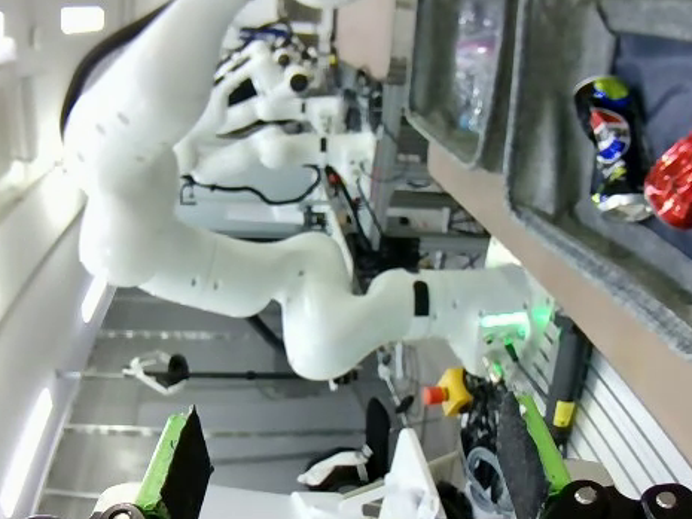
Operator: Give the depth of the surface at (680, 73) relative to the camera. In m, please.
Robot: 0.347
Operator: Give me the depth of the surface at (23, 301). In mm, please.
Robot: 2796
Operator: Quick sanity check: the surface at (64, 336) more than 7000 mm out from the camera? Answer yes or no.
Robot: no
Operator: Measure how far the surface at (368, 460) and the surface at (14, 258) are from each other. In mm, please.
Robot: 2415
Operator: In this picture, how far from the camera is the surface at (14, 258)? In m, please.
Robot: 2.688
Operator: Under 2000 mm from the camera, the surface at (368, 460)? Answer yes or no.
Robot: no
